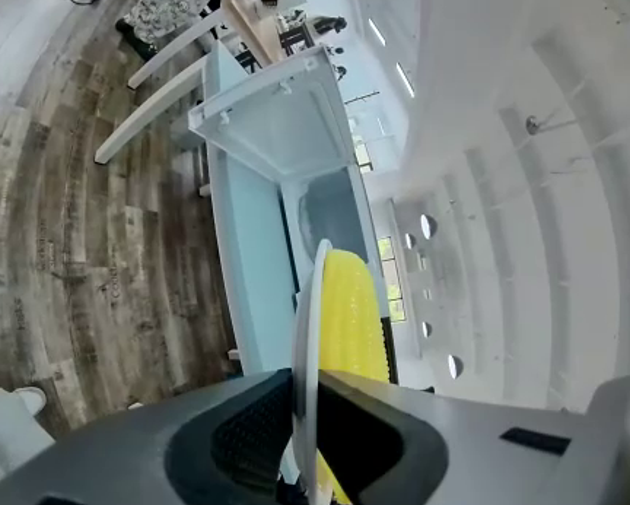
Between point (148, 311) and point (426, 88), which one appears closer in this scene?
point (148, 311)

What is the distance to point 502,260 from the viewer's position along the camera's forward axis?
3.790m

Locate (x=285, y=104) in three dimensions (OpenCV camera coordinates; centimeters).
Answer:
(-4.6, -24.5, 32.6)

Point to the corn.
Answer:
(356, 320)

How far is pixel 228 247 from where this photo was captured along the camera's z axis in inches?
17.12

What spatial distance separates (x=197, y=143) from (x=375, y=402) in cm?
167.4

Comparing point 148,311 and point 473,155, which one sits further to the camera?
point 473,155

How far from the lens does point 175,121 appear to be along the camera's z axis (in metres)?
1.160

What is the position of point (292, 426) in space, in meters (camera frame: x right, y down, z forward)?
(-0.011, 0.088, 0.092)

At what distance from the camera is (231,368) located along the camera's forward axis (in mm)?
1282

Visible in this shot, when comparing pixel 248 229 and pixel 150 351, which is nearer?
pixel 248 229

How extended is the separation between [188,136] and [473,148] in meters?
5.295

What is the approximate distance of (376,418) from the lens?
6.0 cm

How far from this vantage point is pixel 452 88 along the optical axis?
8.121 ft

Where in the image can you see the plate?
[306,320]

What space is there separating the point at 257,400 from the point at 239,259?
37.5cm

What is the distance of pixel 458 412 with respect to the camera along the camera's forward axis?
0.056 m

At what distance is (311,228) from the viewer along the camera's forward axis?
687 millimetres
